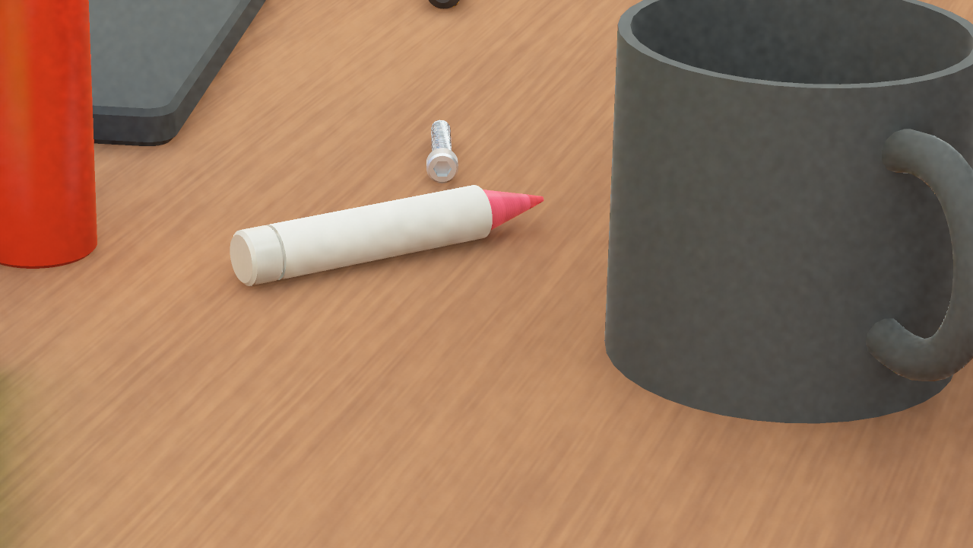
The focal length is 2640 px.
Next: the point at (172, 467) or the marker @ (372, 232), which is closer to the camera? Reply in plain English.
Comparing the point at (172, 467) with the marker @ (372, 232), the nearer to the camera is the point at (172, 467).
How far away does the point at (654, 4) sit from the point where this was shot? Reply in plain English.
The z-distance from the camera to the point at (654, 4) is 65.3 centimeters.
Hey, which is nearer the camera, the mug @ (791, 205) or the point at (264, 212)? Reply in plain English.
Looking at the mug @ (791, 205) and the point at (264, 212), the camera sits closer to the mug @ (791, 205).
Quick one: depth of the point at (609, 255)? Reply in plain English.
In this image, the depth of the point at (609, 255) is roughly 65.2 centimeters.
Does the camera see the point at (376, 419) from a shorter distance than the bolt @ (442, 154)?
yes
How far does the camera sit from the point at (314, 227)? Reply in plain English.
Seen from the camera, the point at (314, 227) lies at a depth of 69.5 centimeters.
